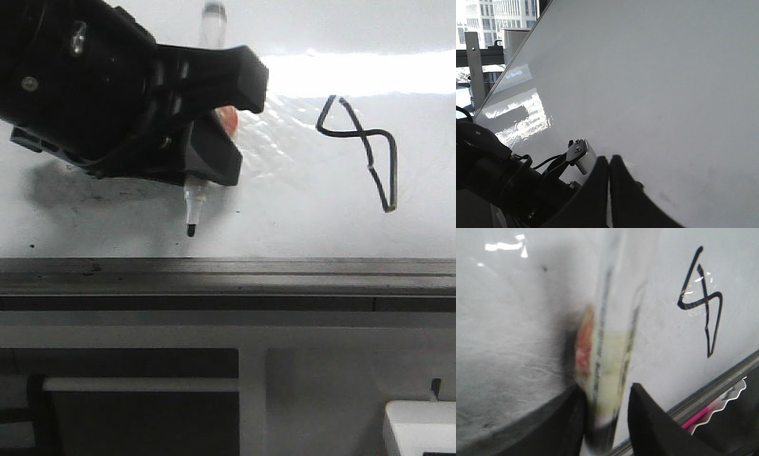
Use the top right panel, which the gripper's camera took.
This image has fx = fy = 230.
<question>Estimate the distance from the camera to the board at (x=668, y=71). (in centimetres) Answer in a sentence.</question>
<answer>The board at (x=668, y=71) lies at roughly 38.5 centimeters from the camera.</answer>
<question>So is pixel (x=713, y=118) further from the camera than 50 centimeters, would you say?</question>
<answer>No</answer>
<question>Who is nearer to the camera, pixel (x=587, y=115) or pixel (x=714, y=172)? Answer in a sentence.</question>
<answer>Comparing how far pixel (x=587, y=115) and pixel (x=714, y=172) are from the camera, the nearer is pixel (x=714, y=172).</answer>
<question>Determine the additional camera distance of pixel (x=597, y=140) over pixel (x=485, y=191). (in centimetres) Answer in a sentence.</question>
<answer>The range offset of pixel (x=597, y=140) beyond pixel (x=485, y=191) is 16.3 centimeters.</answer>
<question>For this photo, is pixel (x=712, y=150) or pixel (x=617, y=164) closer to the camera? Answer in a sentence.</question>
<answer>When pixel (x=712, y=150) and pixel (x=617, y=164) are compared by distance to the camera, the closer is pixel (x=617, y=164).</answer>
